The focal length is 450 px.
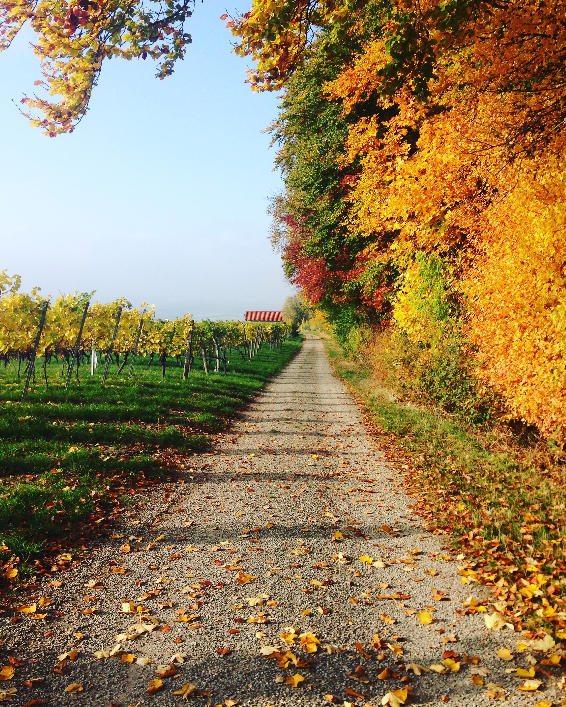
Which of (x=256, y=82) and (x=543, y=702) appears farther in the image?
(x=256, y=82)

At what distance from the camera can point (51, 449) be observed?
706 cm

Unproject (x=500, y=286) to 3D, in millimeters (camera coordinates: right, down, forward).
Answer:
(3192, -978, 6675)

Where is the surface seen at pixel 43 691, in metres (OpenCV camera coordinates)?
(-1.49, 2.10, 2.77)

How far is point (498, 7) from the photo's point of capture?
222 inches

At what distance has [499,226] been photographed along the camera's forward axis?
7.16 meters

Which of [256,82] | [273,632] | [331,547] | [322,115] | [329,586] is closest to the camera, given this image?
[273,632]

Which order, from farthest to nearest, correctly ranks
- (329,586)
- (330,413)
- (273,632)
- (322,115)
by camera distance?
(322,115) → (330,413) → (329,586) → (273,632)

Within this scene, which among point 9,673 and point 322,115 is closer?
point 9,673

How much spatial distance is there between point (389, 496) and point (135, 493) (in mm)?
3536

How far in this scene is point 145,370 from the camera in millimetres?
19026

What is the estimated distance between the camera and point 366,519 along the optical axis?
5.53 metres

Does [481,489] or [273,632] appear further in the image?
[481,489]

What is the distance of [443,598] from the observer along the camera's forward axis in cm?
383

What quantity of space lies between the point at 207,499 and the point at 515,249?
5.59 metres

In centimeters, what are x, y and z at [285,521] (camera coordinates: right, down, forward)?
(3, 201, 539)

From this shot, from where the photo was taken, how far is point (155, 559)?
451cm

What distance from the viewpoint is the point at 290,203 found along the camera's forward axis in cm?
2456

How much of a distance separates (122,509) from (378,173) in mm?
10357

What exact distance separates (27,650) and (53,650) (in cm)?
18

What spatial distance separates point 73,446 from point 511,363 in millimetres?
6863

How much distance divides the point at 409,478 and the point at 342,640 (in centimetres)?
413

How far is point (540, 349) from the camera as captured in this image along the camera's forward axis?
6.20m
